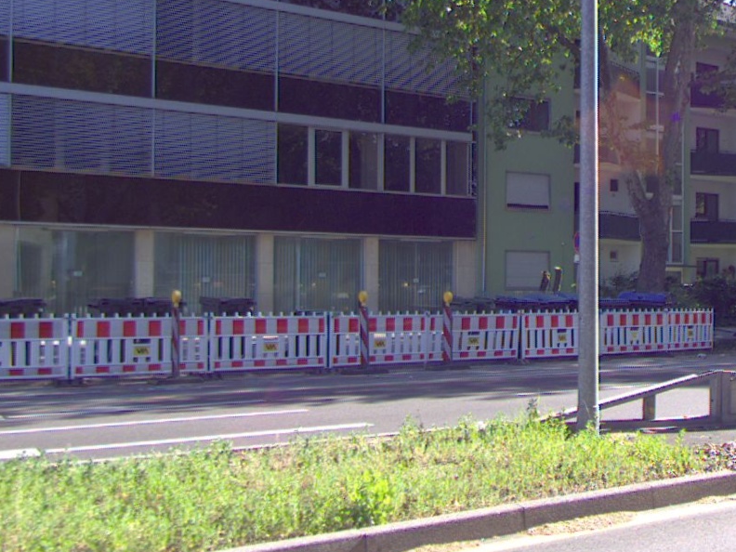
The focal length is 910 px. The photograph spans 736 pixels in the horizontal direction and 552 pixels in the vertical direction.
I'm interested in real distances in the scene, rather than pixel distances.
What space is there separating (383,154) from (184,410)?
27.3m

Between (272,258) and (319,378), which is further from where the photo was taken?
(272,258)

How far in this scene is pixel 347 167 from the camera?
3653 cm

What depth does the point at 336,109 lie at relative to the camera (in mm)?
29445

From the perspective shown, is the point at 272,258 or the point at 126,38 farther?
the point at 272,258

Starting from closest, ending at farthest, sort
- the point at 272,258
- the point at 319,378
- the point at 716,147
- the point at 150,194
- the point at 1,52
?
the point at 319,378
the point at 1,52
the point at 150,194
the point at 272,258
the point at 716,147

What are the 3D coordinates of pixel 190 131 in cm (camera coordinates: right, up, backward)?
(-504, 400, -2728)

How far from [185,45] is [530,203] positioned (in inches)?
524

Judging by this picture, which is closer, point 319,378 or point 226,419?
point 226,419

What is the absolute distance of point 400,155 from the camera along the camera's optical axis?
120 feet

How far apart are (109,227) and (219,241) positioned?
3.20 metres

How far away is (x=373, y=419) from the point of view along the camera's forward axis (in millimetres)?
9476

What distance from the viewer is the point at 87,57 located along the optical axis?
26.3 metres

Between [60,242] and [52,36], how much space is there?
5.36m

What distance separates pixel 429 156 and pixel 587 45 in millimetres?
27256

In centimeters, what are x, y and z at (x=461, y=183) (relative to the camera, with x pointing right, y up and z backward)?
(327, 309, -3162)

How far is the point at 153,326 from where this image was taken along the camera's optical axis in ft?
52.3

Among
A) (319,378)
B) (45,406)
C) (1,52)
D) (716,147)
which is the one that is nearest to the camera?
(45,406)

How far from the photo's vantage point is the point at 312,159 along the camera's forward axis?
35860 mm

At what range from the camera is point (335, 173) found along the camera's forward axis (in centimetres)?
3630

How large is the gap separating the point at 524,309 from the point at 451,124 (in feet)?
44.3

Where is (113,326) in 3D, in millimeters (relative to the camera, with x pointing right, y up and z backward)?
(-4084, -782, -15683)

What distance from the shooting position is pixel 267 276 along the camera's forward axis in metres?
29.0
